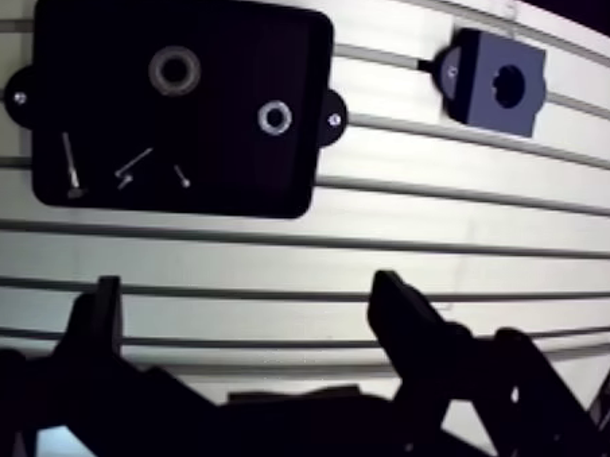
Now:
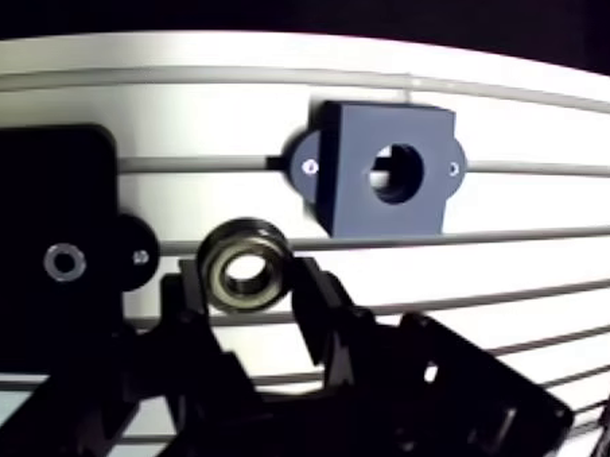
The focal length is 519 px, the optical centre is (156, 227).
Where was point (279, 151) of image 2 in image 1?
[431, 57]
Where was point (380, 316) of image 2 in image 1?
[485, 203]
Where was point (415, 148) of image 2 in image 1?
[521, 72]
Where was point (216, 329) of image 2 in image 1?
[371, 193]
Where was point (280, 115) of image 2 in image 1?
[431, 32]
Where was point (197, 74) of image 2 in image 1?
out of view
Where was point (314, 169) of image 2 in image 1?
[455, 73]
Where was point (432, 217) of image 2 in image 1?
[527, 124]
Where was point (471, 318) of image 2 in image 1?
[538, 218]
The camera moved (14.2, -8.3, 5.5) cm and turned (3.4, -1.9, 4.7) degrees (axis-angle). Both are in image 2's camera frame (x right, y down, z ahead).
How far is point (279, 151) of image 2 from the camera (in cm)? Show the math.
Match in image 1: (431, 57)
Lens distortion: too large to triangulate
Depth: about 28.3 cm
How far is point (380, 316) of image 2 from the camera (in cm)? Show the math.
Match in image 1: (485, 203)
Lens distortion: too large to triangulate
Depth: about 32.4 cm
